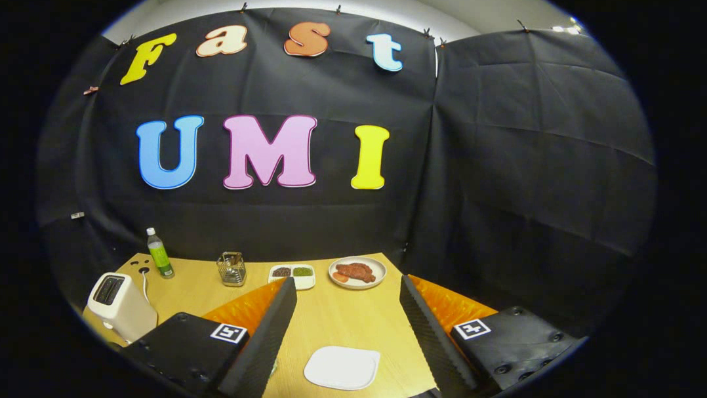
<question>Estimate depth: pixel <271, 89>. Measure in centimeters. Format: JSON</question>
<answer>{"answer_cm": 68.6}</answer>
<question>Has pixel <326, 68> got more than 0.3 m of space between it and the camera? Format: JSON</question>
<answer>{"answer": true}</answer>
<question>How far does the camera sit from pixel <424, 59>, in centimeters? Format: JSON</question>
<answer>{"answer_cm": 87.0}</answer>
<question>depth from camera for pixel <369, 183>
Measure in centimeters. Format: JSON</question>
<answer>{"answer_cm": 91.9}</answer>
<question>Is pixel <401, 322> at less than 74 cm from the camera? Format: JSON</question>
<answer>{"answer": true}</answer>
